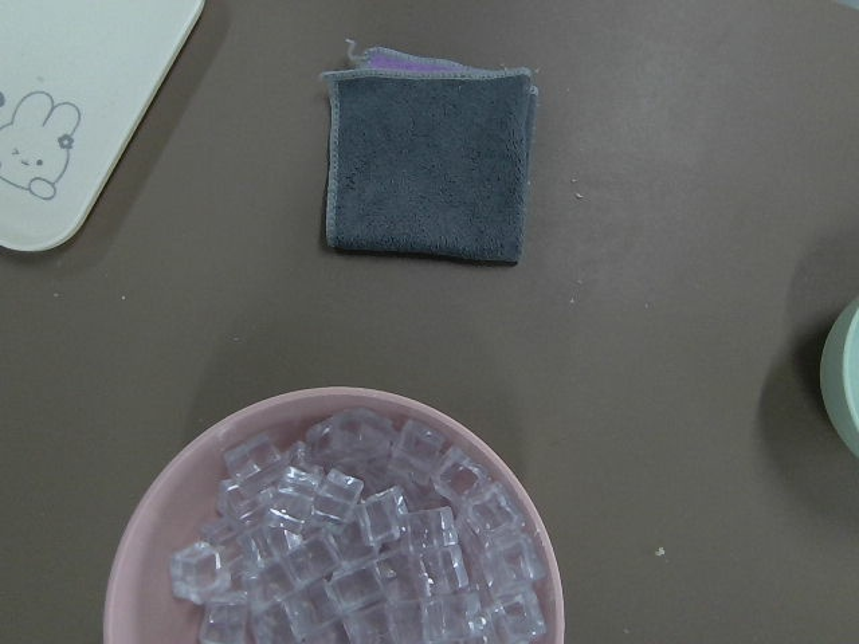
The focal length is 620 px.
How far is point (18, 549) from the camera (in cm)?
36.5
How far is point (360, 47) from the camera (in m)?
0.409
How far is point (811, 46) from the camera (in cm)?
41.3
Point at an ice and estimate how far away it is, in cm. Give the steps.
Location: (197, 573)
Endpoints: (183, 550), (210, 598)
Size in pixels = √((210 - 183)² + (598 - 550)²) = 55 px
True size ≈ 2.8 cm
Depth = focal length × true size / size in pixels = 620 × 2.8 / 55 = 31.6 cm
